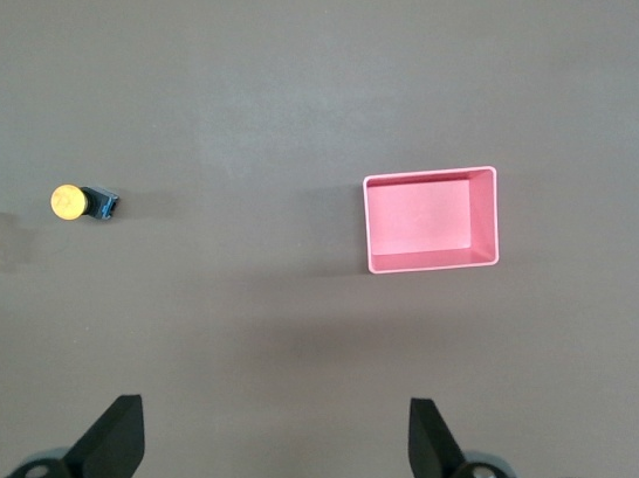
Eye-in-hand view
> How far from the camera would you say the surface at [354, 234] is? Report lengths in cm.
Depth: 57.3 centimeters.
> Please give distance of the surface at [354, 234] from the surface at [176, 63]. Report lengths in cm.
Around 30.3 centimeters.
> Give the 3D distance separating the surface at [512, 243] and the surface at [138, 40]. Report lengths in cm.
Approximately 52.6 centimeters.
